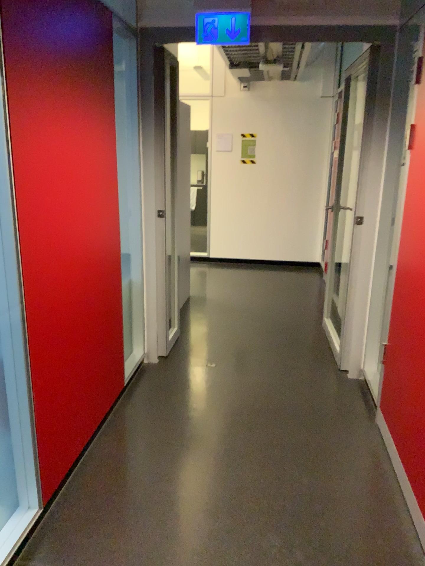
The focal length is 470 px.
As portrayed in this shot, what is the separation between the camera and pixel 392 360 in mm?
2406

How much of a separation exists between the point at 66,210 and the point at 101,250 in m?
0.47

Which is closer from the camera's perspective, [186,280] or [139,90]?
[139,90]

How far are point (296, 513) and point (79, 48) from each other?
2184mm

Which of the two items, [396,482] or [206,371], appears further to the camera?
[206,371]

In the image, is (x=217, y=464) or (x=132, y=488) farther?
(x=217, y=464)

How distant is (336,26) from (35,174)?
2000 mm

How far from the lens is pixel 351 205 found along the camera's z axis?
3.11m

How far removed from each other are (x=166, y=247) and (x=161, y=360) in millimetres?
818

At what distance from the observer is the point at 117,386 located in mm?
2807

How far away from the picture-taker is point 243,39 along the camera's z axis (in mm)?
2838

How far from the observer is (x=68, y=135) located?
197 centimetres

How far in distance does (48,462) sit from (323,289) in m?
2.94

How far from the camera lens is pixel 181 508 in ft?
6.61

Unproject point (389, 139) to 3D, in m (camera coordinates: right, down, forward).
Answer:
(1.05, -0.81, 2.80)

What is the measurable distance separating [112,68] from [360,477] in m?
2.46

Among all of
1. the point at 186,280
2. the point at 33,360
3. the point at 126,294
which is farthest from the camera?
the point at 186,280

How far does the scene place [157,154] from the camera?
312 centimetres

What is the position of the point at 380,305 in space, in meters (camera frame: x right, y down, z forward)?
(1.00, 0.17, 2.81)

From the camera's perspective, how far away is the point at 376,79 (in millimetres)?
2828

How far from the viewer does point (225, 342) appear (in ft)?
12.4

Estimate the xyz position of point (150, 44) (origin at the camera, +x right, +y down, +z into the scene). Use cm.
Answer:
(-38, -144, 292)

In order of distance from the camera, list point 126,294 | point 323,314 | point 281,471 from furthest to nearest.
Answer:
point 323,314 → point 126,294 → point 281,471
